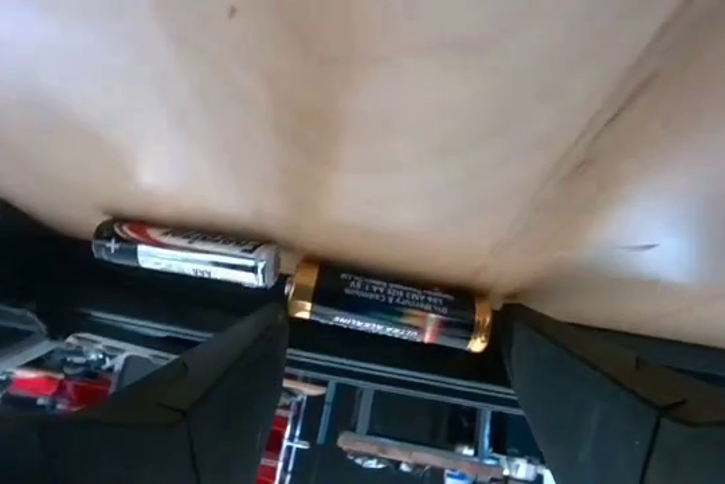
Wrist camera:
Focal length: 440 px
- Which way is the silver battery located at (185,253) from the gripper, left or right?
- left
